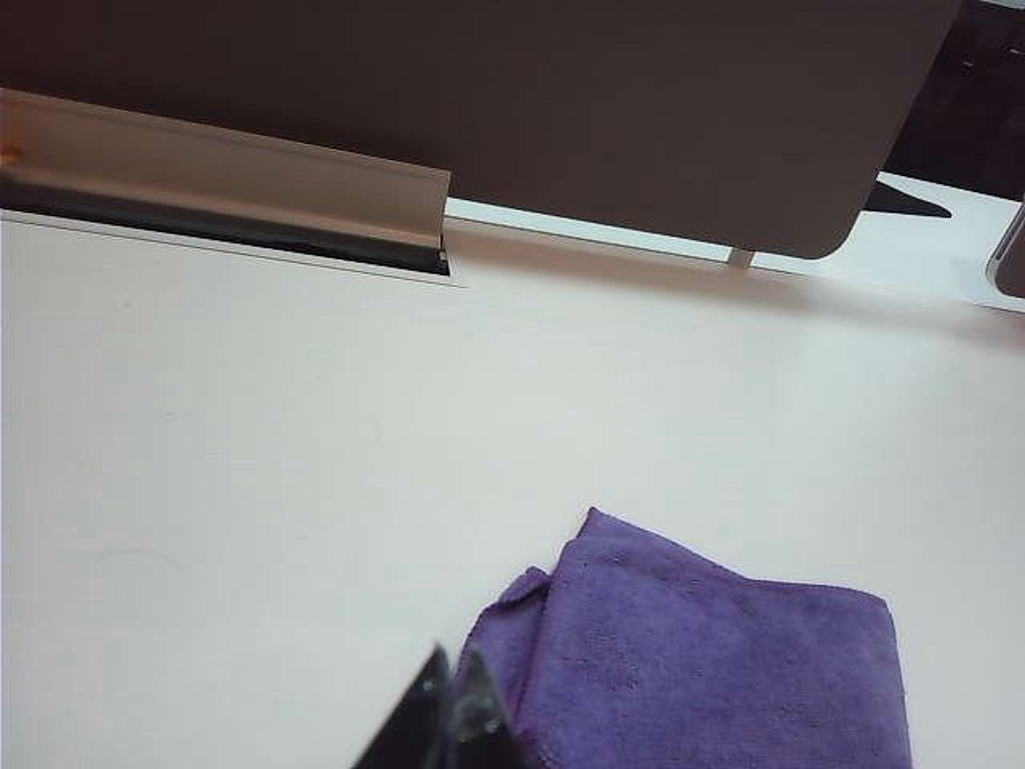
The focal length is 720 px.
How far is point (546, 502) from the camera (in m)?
0.356
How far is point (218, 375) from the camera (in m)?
0.383
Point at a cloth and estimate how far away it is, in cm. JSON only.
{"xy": [649, 657], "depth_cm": 27.4}
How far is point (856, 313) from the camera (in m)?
0.712
